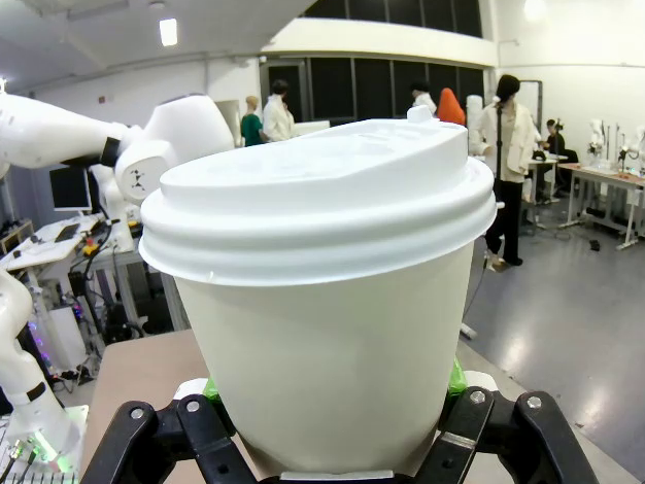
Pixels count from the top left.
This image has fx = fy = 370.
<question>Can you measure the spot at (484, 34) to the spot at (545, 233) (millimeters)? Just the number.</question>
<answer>4788</answer>
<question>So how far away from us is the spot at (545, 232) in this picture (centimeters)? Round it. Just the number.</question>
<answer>404</answer>
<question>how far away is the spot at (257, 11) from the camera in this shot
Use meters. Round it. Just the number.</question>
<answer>3.67</answer>
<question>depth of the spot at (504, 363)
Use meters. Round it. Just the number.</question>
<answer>1.99</answer>
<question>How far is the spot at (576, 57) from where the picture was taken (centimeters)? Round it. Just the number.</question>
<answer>462</answer>
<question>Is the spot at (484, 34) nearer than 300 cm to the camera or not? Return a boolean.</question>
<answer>false</answer>
